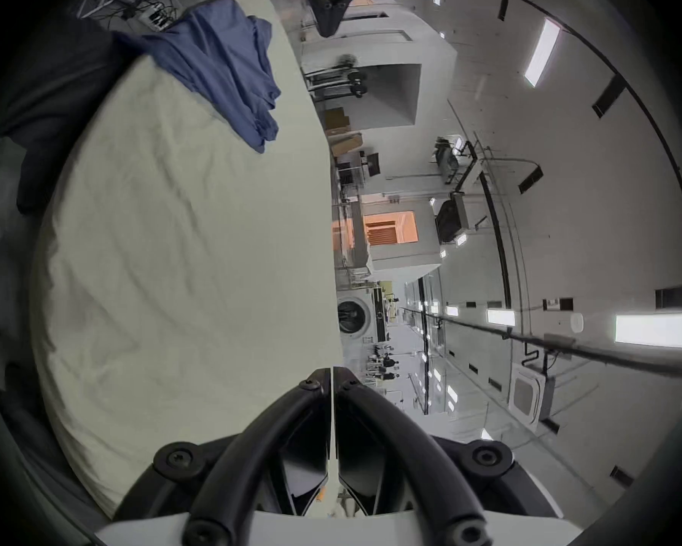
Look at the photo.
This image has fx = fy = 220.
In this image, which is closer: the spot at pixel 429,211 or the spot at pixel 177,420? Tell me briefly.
The spot at pixel 177,420 is closest.
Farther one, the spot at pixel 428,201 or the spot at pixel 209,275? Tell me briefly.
The spot at pixel 428,201 sits farther back.
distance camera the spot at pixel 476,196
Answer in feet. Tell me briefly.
I'd say 20.3 ft.
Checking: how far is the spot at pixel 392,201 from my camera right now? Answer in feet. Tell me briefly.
I'd estimate 23.6 ft.
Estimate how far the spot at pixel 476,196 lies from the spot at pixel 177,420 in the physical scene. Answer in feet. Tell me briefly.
27.0 ft or so.
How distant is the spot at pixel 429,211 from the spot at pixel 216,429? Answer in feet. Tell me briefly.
26.1 ft or so.
